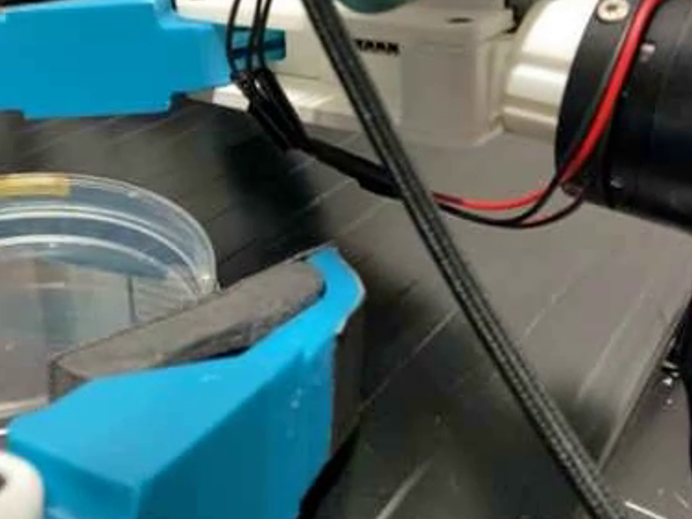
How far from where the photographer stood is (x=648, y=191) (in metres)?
0.164

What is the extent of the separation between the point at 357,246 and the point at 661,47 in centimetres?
11.0

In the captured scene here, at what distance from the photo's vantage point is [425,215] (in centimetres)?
11.8

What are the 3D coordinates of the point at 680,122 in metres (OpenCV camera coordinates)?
(0.059, -0.024, 0.154)

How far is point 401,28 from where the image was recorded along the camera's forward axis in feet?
0.595

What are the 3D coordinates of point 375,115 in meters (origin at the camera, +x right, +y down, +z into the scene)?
(0.004, -0.020, 0.115)

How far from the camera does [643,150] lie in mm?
159

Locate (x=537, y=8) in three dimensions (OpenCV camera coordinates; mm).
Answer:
(41, -54, 182)

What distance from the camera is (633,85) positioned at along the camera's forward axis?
15.7cm

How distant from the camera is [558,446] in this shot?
0.390 ft

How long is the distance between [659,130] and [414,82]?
53 mm

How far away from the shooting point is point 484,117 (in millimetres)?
186

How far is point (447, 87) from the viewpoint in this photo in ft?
0.600

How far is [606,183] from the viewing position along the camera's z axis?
0.170 metres
